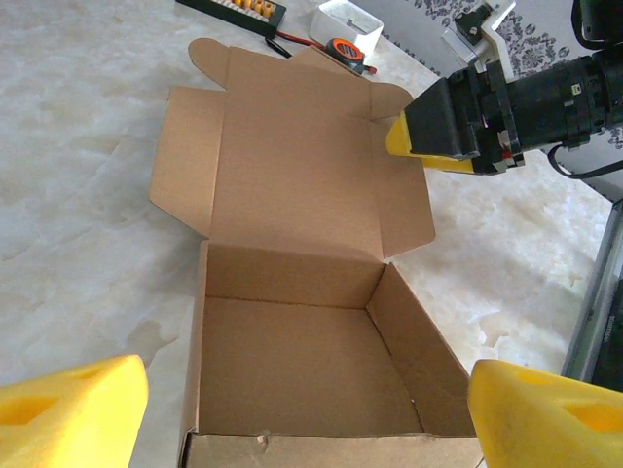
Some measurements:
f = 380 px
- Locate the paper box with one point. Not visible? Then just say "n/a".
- column 302, row 361
